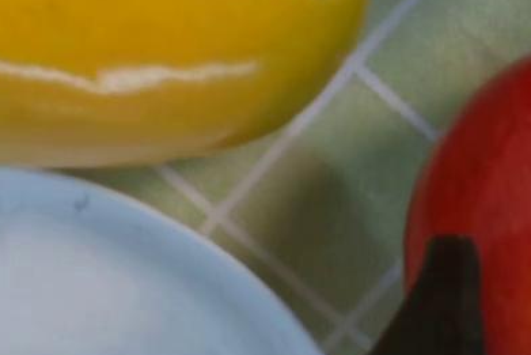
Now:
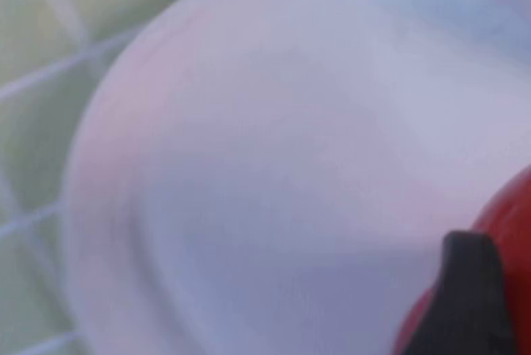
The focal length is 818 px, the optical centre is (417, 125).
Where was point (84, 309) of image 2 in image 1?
out of view
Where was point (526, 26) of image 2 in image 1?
[15, 214]
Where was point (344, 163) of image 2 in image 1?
out of view
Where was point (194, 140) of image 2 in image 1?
out of view
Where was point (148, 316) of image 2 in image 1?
out of view
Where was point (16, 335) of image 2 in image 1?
out of view
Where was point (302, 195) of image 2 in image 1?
out of view
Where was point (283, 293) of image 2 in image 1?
out of view
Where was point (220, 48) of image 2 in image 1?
out of view
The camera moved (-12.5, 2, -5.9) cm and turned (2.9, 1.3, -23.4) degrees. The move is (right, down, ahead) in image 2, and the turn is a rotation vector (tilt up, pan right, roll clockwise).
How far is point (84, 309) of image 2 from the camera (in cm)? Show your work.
In image 1: out of view, so can't triangulate
Depth: about 23.7 cm
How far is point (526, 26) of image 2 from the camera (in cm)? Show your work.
In image 1: (15, 214)
Lens distortion: small
With the camera's turn undone = (15, 214) rotated by (-2.9, -1.3, 23.4) degrees = (-19, 83)
Shift in x = -19 - 526 = -545 px
Pixels from centre = -19 - 417 = -436 px
Depth = (focal length * move right - pixels from centre * move ahead) / shift = (818 * (-12.5) - (-436) * (-5.9)) / (-545) = (-10225 - 2572.4) / (-545) = -12797.4 / (-545) = 23.5 cm
